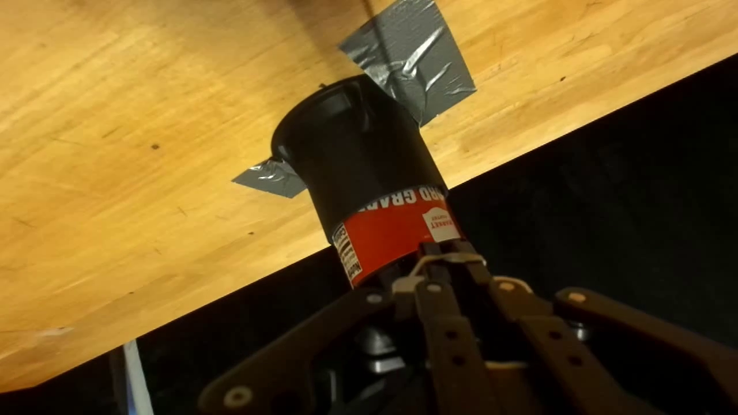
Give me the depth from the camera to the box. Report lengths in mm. I can't spot any box.
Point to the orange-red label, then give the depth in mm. 398,230, 227 mm
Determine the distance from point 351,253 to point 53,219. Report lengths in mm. 176 mm
